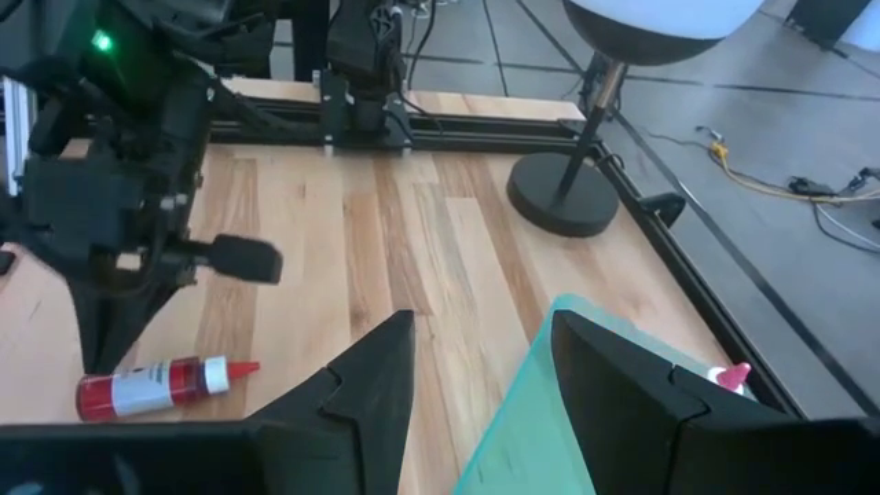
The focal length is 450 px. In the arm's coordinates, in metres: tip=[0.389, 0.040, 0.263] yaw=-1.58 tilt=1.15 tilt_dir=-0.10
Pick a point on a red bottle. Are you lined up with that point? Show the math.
Red bottle: at (151, 388)
Spot straight below the gripper: below the picture
Offset right in the picture ≈ -0.176 m
Offset up in the picture ≈ 0.092 m
Picture right, in the arm's axes = (cos(yaw), sin(yaw)) = (cos(-1.58), sin(-1.58)) = (-0.009, -1.000)
Picture up, in the arm's axes = (-sin(yaw), cos(yaw)) = (1.000, -0.009)
Move = offset right × picture right + offset up × picture up = -0.176 × (-0.009, -1.000) + 0.092 × (1.000, -0.009) = (0.094, 0.175) m
Target = tip + move = (0.389, 0.040) + (0.094, 0.175) = (0.483, 0.215) m
Distance to move = √(0.094² + 0.175²) = 0.199 m
Lined up (within 0.02 m)? 0.199 ≥ 0.02, so no
